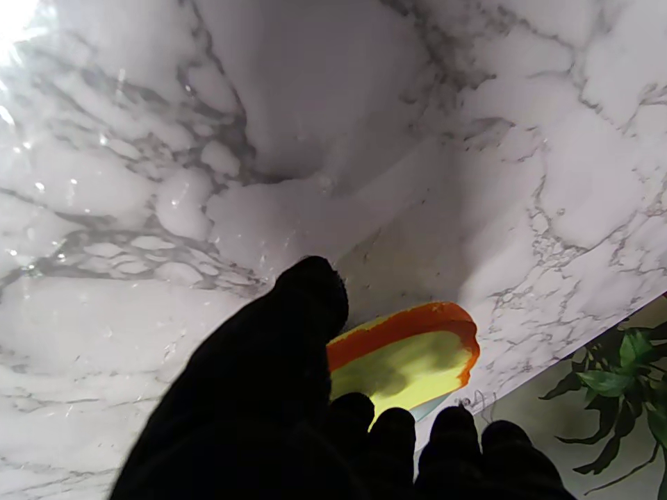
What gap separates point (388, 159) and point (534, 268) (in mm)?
150

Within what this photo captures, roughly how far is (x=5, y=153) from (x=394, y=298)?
0.15 metres

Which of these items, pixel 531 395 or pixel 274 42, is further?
pixel 531 395

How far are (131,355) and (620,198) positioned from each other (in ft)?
0.83

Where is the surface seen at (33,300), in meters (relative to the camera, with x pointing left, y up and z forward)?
(0.084, -0.014, 0.112)

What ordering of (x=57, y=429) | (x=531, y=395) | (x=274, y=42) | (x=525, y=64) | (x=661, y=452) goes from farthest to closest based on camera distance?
(x=531, y=395) > (x=661, y=452) > (x=57, y=429) > (x=525, y=64) > (x=274, y=42)

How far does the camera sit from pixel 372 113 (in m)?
0.11

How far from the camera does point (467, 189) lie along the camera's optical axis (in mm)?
147

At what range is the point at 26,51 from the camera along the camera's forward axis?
7.5cm

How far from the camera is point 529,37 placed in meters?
0.11

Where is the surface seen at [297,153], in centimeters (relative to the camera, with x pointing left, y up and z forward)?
(1.0, 2.7, 11.0)

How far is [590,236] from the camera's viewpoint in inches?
8.74

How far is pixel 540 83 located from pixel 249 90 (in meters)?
0.10

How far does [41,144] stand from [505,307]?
24.8cm

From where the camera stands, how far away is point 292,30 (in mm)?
87

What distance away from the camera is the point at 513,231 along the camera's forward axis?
0.599 feet

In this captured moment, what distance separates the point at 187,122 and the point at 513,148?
0.11m

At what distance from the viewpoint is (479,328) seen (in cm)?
25.8

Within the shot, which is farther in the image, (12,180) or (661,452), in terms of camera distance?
(661,452)

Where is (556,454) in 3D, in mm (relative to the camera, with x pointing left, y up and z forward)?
(-383, -351, 606)

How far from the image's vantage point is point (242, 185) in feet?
0.36

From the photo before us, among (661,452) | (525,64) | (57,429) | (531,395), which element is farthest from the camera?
(531,395)
